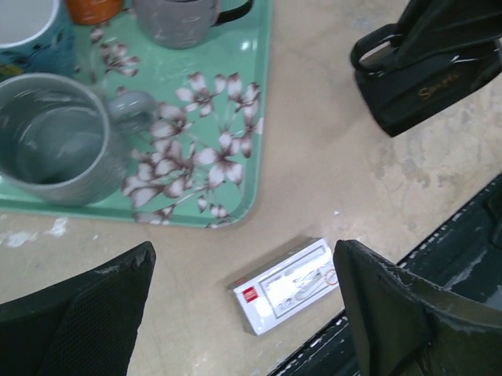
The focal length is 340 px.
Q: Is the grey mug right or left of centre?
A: left
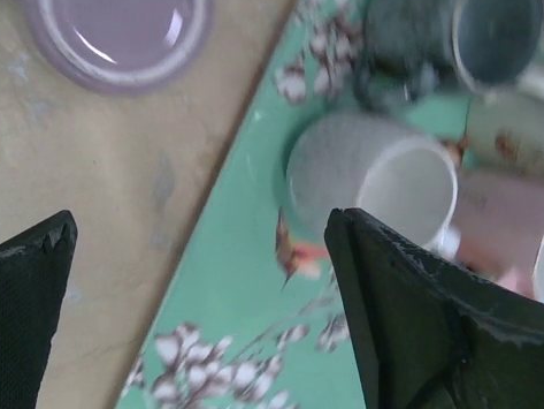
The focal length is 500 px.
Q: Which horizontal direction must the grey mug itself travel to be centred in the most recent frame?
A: left
